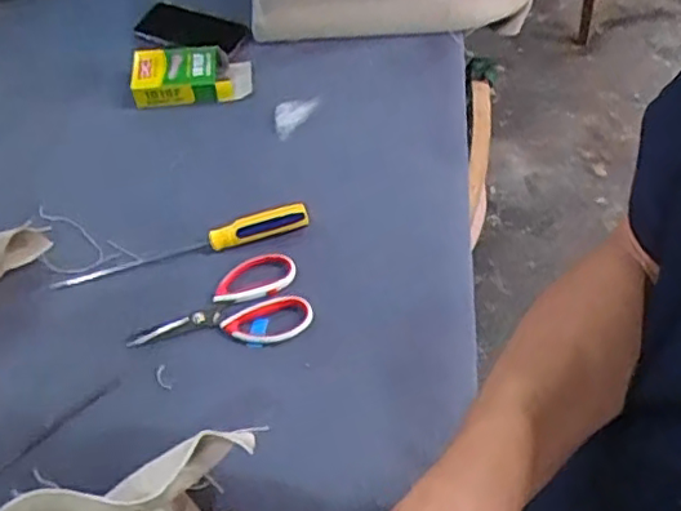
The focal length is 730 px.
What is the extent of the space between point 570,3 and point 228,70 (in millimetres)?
1277

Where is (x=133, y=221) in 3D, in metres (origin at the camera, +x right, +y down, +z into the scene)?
(-0.305, -0.050, 1.068)

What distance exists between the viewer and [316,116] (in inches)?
35.91

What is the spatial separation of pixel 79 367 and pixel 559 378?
22.69 inches

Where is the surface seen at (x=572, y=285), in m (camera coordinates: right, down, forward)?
(0.124, 0.016, 0.388)

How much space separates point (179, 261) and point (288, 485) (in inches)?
11.21

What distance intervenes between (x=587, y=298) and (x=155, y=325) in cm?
52.6

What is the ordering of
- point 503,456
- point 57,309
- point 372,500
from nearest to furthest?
1. point 503,456
2. point 372,500
3. point 57,309

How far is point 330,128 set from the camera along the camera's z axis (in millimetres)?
913

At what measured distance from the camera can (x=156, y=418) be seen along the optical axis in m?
0.71

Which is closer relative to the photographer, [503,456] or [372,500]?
[503,456]

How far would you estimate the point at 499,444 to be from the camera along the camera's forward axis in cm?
28.3

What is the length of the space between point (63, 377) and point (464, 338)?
421 millimetres

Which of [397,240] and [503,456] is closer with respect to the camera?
[503,456]

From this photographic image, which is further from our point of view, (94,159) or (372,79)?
(94,159)

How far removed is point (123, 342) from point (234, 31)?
23.29 inches

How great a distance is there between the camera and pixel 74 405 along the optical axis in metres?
0.74

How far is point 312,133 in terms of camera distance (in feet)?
2.96

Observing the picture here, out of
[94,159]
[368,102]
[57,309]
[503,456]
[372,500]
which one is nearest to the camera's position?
[503,456]

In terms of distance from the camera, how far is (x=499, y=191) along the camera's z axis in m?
1.75

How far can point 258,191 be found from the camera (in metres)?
0.94

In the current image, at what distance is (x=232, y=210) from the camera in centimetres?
100.3

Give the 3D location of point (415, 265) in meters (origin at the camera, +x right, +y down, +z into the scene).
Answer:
(0.085, 0.011, 0.816)
